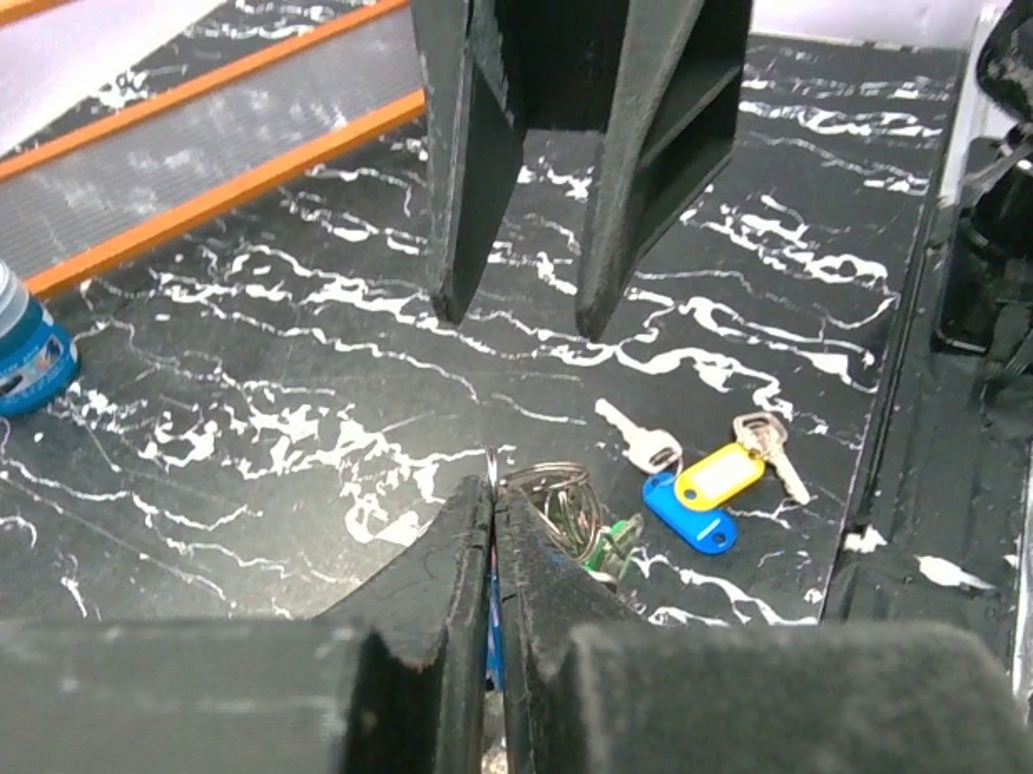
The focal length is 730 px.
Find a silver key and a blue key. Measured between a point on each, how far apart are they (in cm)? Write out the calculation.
Silver key: pixel (651, 447), depth ≈ 36.0 cm
Blue key: pixel (706, 530), depth ≈ 32.9 cm
Offset across the image ≈ 4.1 cm
Depth offset = 36.0 - 32.9 = 3.1 cm
Total distance = √(offset across the image² + depth offset²) = √(4.1² + 3.1²) = 5.1 cm
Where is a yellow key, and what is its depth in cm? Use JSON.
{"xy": [726, 472], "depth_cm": 34.4}
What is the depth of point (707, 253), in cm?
44.6
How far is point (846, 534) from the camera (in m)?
0.327
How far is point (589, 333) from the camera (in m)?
0.155
